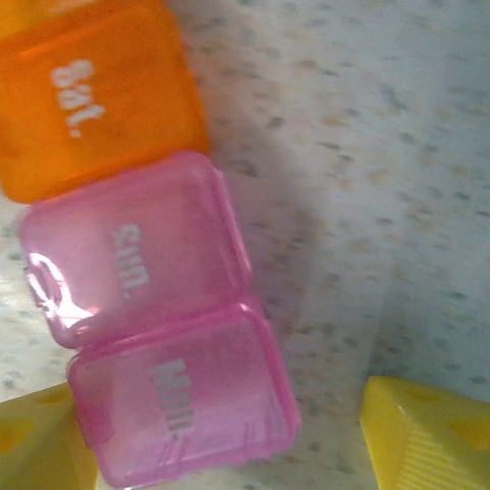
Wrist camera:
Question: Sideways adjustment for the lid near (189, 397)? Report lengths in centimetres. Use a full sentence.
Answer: Measured sideways from the fingers, the position of the lid near (189, 397) is 0.9 cm to the left.

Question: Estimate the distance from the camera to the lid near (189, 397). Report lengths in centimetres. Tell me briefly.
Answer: The lid near (189, 397) sits 7.1 cm from the camera.

